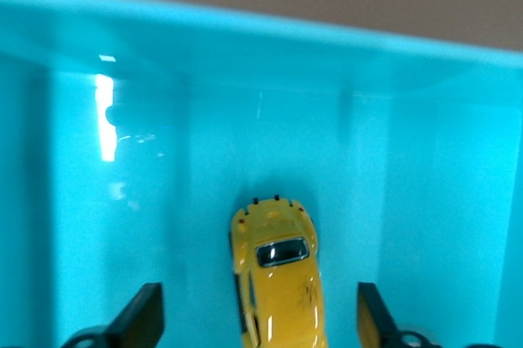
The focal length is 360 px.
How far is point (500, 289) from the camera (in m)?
0.261
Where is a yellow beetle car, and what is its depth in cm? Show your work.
Position in the image: (277, 295)
Edges: (237, 291), (321, 282)
Span in the image = √((321 - 237)² + (291 - 282)²) = 84 px
Real span ≈ 3.9 cm
Distance from the camera = focal length × real span / span in the image = 360 × 3.9 / 84 = 16.7 cm
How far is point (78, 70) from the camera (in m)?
0.164
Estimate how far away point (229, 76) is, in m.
0.167
